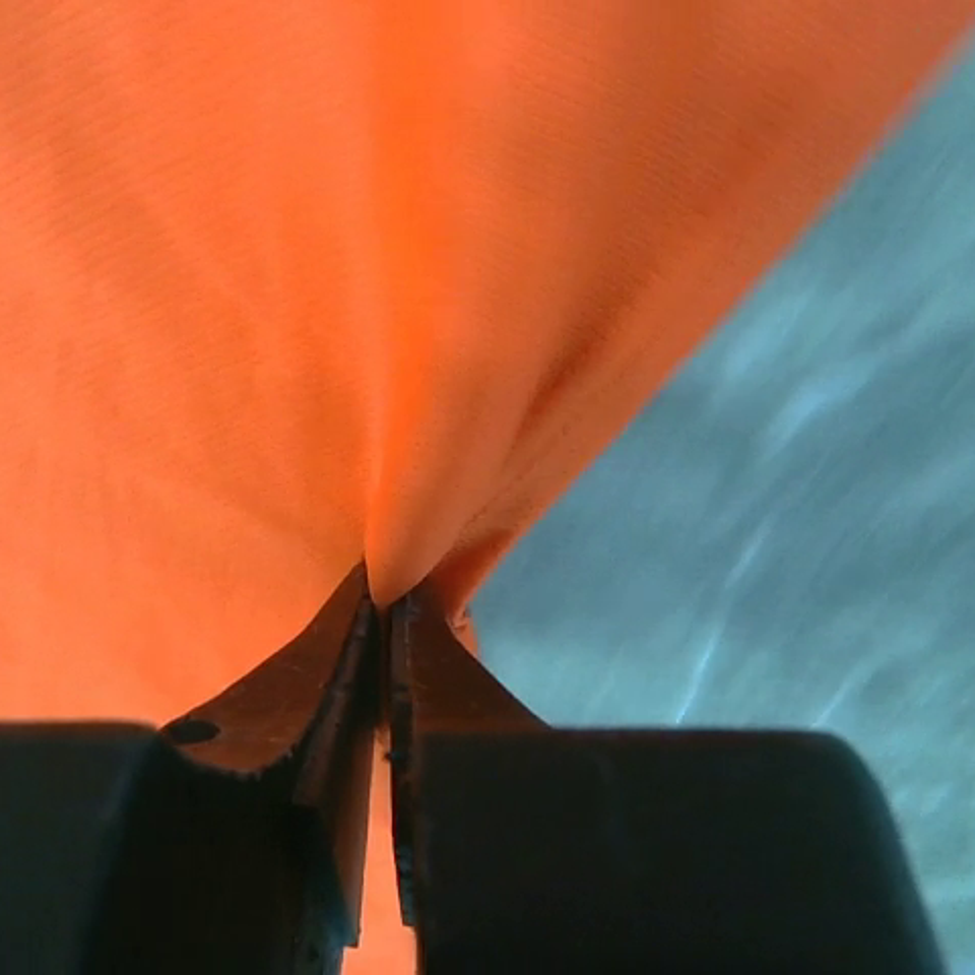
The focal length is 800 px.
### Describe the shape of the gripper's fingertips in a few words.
tapered, narrowing towards the tips

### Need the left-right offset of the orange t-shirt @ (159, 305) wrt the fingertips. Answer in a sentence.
That's 3.3 cm left.

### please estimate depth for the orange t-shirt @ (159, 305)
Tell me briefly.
Roughly 11.8 cm.

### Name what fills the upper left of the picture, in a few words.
orange fabric

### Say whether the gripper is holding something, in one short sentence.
Yes, the gripper is pinching some fabric.

